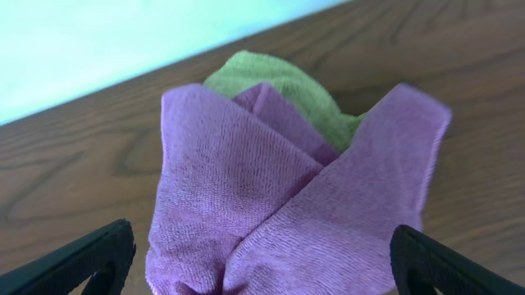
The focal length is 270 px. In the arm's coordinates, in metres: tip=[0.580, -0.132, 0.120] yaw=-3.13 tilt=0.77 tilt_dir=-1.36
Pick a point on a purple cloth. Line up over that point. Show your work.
Purple cloth: at (312, 250)
Spot straight below the gripper: (279, 240)
Gap right in the picture: about 0.019 m
Gap up in the picture: about -0.005 m
Picture right, in the arm's axes = (cos(yaw), sin(yaw)) = (cos(-3.13), sin(-3.13)) = (-1.000, -0.012)
Picture up, in the arm's axes = (-sin(yaw), cos(yaw)) = (0.012, -1.000)
Move = gap right * picture right + gap up * picture up = 0.019 * (-1.000, -0.012) + (-0.005) * (0.012, -1.000) = (-0.019, 0.005) m
New position = tip + move = (0.580, -0.132) + (-0.019, 0.005) = (0.561, -0.127) m
Distance to move = sqrt((-0.019)^2 + 0.005^2) = 0.01965 m
Already lined up (within 0.02 m)? 0.01965 < 0.02, so yes
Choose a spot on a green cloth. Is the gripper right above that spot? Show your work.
Green cloth: at (250, 68)
Spot straight below the gripper: (279, 240)
Gap right in the picture: about -0.028 m
Gap up in the picture: about 0.143 m
Picture right, in the arm's axes = (cos(yaw), sin(yaw)) = (cos(-3.13), sin(-3.13)) = (-1.000, -0.012)
Picture up, in the arm's axes = (-sin(yaw), cos(yaw)) = (0.012, -1.000)
Move = gap right * picture right + gap up * picture up = -0.028 * (-1.000, -0.012) + 0.143 * (0.012, -1.000) = (0.030, -0.143) m
New position = tip + move = (0.580, -0.132) + (0.030, -0.143) = (0.610, -0.275) m
Distance to move = sqrt(0.030^2 + (-0.143)^2) = 0.146 m
Lined up (within 0.02 m)? 0.146 >= 0.02, so no
